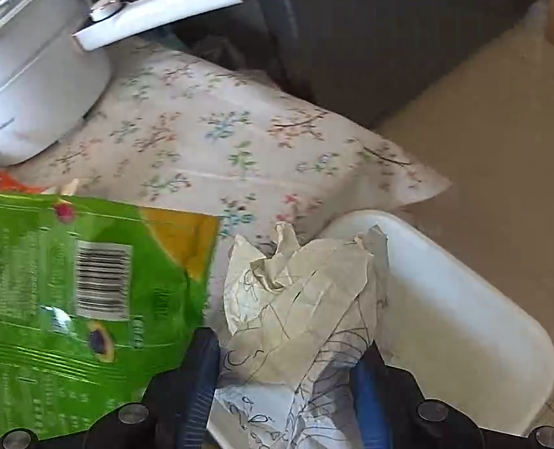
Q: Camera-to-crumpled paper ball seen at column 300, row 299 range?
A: 108 mm
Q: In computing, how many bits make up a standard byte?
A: A standard byte is made up of eight bits.
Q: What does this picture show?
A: A gripper holds a piece of crumpled paper over a white tray, with a shiny green packet to the left and a floral cloth behind.
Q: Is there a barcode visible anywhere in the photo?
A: Yes, a barcode can be seen in the photo.
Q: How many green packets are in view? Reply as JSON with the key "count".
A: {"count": 1}
